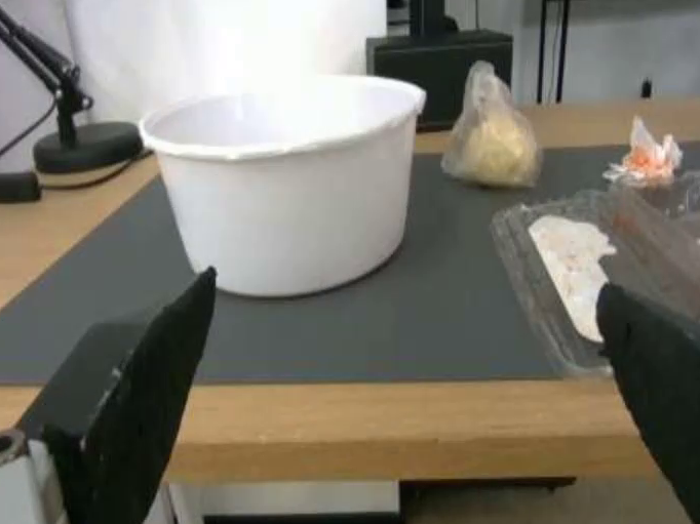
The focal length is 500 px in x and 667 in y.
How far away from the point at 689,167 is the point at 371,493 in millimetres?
855

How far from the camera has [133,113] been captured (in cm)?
92.0

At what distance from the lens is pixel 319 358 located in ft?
1.004

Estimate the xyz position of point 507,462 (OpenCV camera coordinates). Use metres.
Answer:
(0.081, 0.078, 0.251)

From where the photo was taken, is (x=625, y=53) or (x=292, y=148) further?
(x=625, y=53)

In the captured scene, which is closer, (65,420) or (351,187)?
(65,420)

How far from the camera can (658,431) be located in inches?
3.87

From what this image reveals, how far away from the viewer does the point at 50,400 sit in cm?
8.2

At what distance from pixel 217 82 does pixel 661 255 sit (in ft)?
2.440

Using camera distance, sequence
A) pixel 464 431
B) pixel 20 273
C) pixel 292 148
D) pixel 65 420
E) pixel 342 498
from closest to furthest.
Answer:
pixel 65 420 < pixel 464 431 < pixel 292 148 < pixel 20 273 < pixel 342 498

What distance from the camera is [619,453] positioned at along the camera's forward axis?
9.60 inches

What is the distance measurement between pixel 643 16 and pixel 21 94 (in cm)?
334.1

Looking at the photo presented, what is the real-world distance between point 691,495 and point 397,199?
301 mm

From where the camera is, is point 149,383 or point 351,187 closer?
point 149,383

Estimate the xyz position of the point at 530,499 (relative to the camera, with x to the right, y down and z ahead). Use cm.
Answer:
(44.7, 44.2, 119.8)

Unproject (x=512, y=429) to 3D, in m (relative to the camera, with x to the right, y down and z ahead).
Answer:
(0.083, 0.064, 0.249)

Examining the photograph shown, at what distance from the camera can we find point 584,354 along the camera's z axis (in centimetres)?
28.7

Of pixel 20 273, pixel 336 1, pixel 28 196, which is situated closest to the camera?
pixel 20 273

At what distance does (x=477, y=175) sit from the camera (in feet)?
1.662

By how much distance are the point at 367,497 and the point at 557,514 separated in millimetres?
458

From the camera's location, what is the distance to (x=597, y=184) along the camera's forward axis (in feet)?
1.645

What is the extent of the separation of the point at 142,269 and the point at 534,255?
1.032ft

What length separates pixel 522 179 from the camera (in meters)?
0.497
